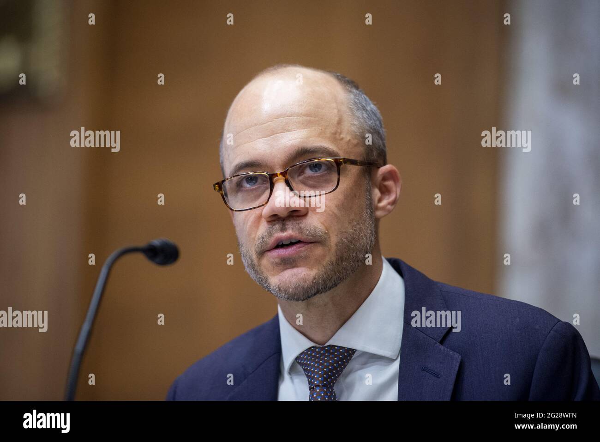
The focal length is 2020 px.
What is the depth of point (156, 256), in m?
1.832
